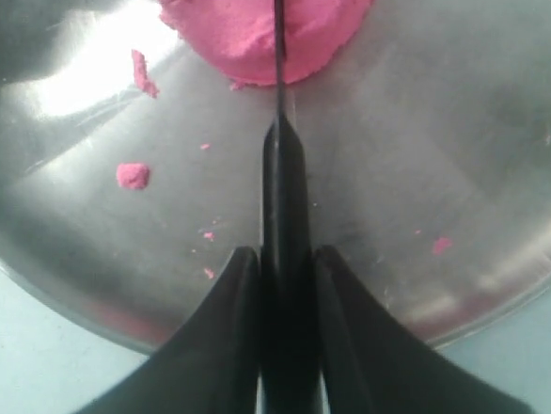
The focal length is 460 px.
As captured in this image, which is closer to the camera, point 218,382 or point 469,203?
point 218,382

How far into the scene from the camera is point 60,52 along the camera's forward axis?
0.511 ft

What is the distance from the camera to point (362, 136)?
15.3 cm

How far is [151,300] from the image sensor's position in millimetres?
153

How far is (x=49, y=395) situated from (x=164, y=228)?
72 mm

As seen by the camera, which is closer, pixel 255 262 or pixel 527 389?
pixel 255 262

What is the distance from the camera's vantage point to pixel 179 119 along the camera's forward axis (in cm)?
15.4

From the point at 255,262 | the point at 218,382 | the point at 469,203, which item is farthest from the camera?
the point at 469,203

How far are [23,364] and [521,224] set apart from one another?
17.4 centimetres

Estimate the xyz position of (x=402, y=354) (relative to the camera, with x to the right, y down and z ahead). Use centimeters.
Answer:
(2.0, 2.3, 7.3)

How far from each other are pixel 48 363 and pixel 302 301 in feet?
0.384

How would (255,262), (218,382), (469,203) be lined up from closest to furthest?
(218,382) < (255,262) < (469,203)

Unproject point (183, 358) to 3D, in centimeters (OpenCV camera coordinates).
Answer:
(-1.4, 2.4, 7.5)

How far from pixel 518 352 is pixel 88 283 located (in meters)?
0.143

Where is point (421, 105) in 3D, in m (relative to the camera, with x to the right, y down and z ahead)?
(0.048, -0.033, 0.152)

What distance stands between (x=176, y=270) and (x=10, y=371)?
0.233ft

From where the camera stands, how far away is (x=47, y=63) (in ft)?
0.513

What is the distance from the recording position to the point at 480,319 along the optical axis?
0.503ft

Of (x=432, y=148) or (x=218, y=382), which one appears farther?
(x=432, y=148)

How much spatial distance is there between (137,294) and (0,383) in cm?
6.3

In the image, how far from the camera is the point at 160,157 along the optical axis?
0.155m

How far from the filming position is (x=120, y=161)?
0.156 meters

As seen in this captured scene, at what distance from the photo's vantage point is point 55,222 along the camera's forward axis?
0.509ft
